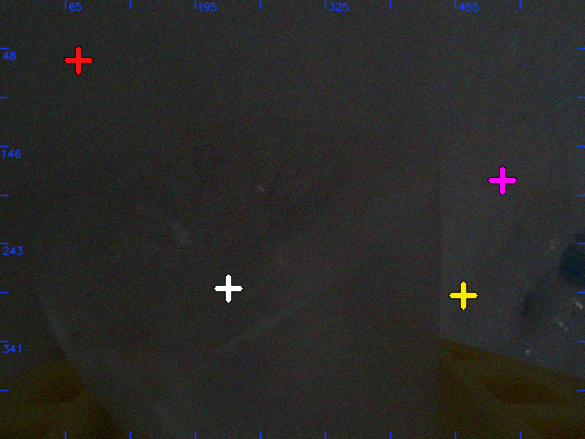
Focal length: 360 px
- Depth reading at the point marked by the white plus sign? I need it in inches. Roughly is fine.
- Roughly 4 inches from the viewpoint.
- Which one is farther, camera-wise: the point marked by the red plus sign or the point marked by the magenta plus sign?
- The more distant is the point marked by the magenta plus sign.
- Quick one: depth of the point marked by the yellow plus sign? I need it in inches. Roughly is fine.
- Looks like 8 inches.
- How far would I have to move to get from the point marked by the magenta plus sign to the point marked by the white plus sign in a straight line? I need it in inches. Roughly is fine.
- Roughly 7 inches in a straight line.
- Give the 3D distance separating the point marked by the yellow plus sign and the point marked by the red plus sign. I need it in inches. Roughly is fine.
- I'd say 9 inches.
